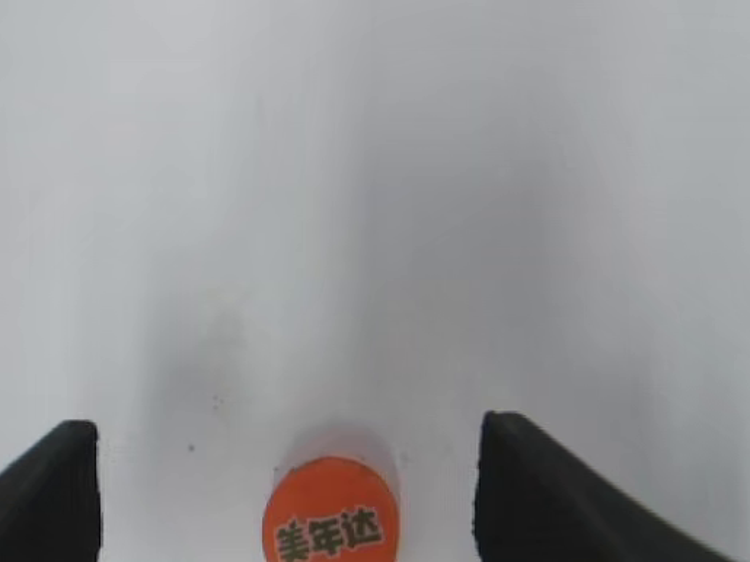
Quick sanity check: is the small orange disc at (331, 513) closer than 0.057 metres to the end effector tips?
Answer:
yes
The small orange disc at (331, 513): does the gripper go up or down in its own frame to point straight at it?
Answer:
down
